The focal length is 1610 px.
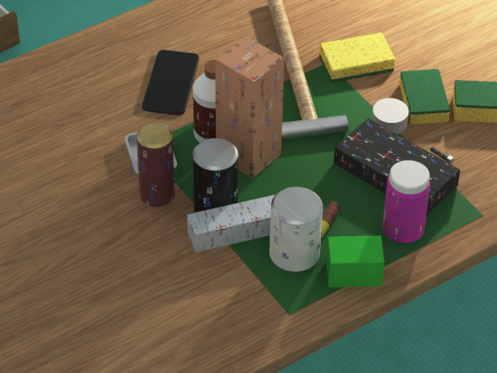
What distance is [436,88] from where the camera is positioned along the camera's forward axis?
8.488ft

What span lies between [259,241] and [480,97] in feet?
1.470

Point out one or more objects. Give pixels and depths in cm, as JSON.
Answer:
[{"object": "hammer", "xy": [300, 85], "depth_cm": 259.2}, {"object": "jar", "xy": [406, 201], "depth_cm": 232.4}]

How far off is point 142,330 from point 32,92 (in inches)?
20.75

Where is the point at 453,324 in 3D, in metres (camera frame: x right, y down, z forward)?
(0.439, 0.295, 3.449)

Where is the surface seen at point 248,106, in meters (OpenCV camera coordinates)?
(0.001, -0.117, 2.380)

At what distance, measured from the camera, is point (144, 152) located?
2.358m

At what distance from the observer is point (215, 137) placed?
8.250 feet

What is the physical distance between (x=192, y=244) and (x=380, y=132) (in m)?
0.354

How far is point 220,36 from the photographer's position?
2713mm

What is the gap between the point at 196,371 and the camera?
7.315ft

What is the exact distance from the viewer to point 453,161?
98.77 inches

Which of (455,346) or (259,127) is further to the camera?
(455,346)

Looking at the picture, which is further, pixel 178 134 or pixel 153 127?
pixel 178 134

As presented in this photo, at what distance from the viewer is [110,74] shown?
264.4 centimetres

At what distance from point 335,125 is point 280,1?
30.9 cm

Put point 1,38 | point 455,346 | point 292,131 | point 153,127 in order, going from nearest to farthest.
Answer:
point 153,127, point 292,131, point 455,346, point 1,38

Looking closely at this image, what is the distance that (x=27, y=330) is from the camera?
227.6 centimetres
